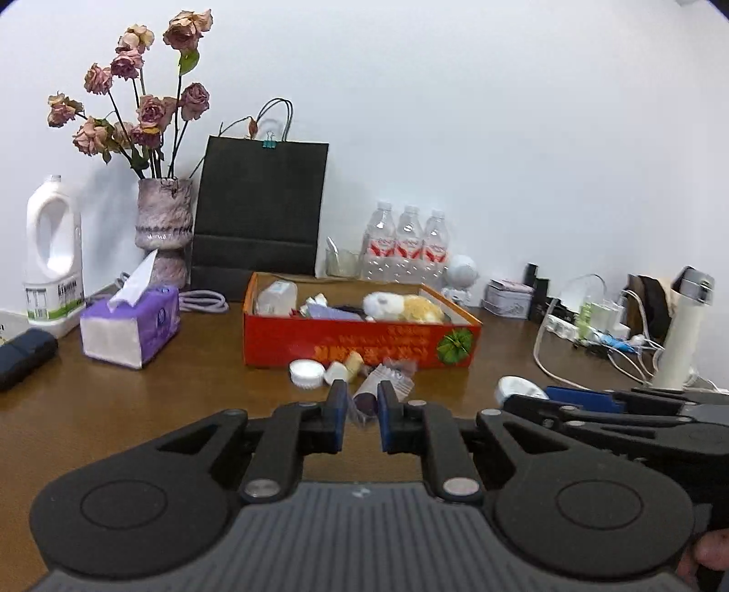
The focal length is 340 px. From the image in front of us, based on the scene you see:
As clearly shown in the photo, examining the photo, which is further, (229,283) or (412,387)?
(229,283)

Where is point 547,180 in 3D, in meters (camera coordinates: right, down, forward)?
(0.502, -0.338, 0.783)

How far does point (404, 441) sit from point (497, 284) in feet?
2.574

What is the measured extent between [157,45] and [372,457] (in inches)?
37.78

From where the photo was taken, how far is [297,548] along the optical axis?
0.045 m

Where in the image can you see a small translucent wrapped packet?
(365, 403)

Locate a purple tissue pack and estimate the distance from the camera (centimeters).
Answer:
(132, 328), 32.9 centimeters

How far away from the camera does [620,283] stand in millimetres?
921

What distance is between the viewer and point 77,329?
39.3 centimetres

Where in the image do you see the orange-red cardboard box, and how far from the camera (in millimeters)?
[356, 344], 425 millimeters

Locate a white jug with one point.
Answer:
(55, 255)

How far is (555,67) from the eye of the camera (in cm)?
68.1

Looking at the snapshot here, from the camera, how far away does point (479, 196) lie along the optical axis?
0.774 m

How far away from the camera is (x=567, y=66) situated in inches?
26.85

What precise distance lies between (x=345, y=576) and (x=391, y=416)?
6.1 cm

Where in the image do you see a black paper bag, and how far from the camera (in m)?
(260, 214), 0.616 m

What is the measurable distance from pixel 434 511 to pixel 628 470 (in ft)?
0.153

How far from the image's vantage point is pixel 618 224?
852mm

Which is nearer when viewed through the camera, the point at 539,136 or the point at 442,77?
the point at 442,77

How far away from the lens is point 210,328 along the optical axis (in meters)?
0.499

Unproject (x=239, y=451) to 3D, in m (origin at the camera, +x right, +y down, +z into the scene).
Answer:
(-0.032, 0.038, 0.080)

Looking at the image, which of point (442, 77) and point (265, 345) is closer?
point (265, 345)
